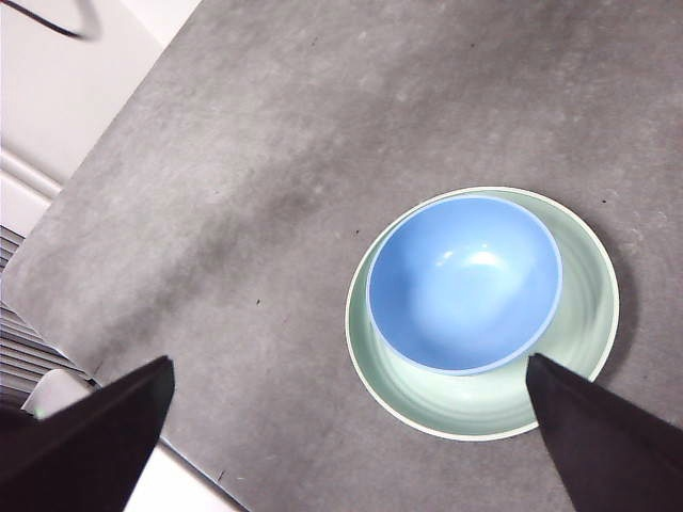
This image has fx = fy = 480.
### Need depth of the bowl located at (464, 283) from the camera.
Around 39 centimetres.

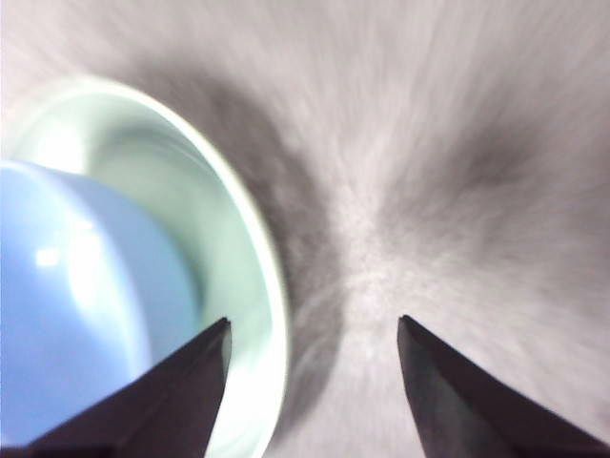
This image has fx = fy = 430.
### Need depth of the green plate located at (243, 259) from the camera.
Around 17 centimetres.

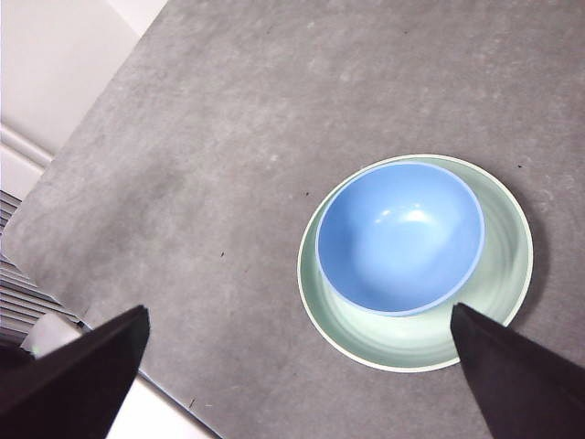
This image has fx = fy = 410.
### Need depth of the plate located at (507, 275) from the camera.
Around 33 centimetres.

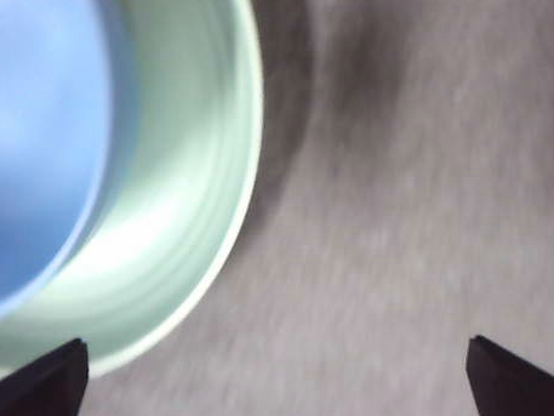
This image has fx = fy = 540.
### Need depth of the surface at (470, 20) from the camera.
Around 17 centimetres.

